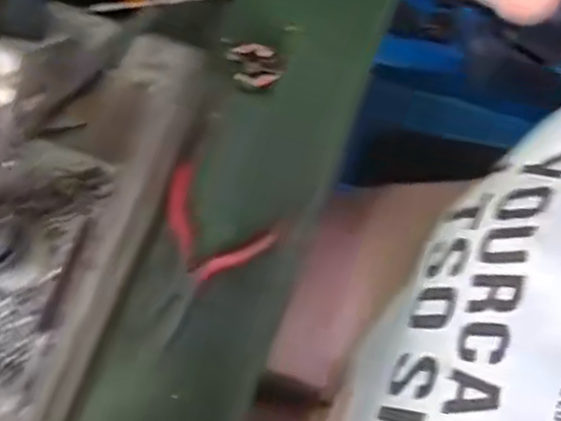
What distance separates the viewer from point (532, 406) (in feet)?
0.98

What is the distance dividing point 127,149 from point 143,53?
0.06 metres

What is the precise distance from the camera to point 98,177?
1.265ft

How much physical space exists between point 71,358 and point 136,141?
0.384 feet

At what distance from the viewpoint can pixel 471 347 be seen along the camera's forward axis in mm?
343

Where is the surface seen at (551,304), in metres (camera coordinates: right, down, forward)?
(0.106, 0.037, 0.314)

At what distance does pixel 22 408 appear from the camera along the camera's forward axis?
0.36 m

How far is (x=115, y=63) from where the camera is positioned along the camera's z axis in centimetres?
41.8

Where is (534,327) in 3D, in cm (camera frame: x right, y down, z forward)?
(10.1, 4.6, 31.7)

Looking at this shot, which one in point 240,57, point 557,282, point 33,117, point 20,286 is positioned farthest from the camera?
point 240,57

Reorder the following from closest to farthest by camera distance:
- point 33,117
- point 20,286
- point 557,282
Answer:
1. point 557,282
2. point 20,286
3. point 33,117

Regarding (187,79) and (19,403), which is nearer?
(19,403)

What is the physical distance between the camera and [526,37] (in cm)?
45.6

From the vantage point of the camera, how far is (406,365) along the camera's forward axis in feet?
1.22

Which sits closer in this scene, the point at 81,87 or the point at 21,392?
the point at 21,392

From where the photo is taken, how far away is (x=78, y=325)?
1.251ft

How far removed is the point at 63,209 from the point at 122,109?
7.5 centimetres

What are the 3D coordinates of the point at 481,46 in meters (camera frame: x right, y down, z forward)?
(0.115, -0.095, 0.456)

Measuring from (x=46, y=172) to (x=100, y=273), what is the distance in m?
0.06

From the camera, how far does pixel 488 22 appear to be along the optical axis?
0.45 metres

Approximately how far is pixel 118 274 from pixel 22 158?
0.251ft

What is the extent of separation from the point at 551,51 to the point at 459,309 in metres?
0.19

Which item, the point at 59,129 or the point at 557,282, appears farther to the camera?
the point at 59,129
